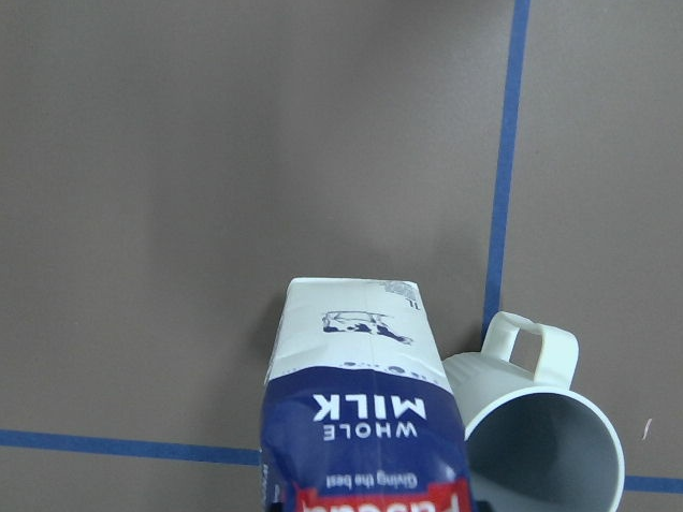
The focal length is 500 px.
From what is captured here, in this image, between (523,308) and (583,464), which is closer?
(583,464)

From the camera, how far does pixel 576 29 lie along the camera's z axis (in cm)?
31.5

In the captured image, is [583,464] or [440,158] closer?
[583,464]

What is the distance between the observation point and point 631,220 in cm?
32.1

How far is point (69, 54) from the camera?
0.978 ft

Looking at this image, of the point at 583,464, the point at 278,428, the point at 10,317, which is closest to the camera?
the point at 278,428

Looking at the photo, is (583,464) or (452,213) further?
(452,213)

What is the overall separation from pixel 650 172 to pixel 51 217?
37.5 cm

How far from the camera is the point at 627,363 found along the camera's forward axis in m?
0.323

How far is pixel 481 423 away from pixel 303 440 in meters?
0.177

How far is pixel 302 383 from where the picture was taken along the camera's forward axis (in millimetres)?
170

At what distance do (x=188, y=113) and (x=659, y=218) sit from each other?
306mm

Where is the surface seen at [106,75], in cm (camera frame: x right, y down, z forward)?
(-14.1, -10.8, 30.0)

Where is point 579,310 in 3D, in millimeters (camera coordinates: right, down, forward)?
(153, 35, 320)

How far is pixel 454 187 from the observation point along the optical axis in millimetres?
314

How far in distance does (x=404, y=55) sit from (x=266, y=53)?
84 millimetres

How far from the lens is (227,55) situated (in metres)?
0.303

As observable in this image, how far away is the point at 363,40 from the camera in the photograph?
308 mm

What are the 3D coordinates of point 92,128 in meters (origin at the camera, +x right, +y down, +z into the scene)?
(-0.149, -0.077, 0.300)

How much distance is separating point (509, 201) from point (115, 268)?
247 mm

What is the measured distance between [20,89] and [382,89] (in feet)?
0.712

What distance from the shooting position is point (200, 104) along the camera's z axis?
0.303 meters

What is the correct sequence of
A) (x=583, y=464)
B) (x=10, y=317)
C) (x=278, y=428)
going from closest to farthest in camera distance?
1. (x=278, y=428)
2. (x=583, y=464)
3. (x=10, y=317)
